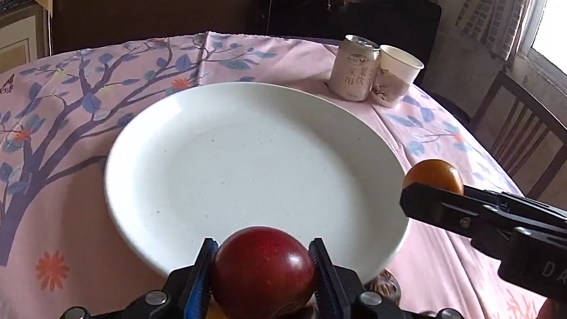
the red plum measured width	0.039 meters
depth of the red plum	0.087 meters
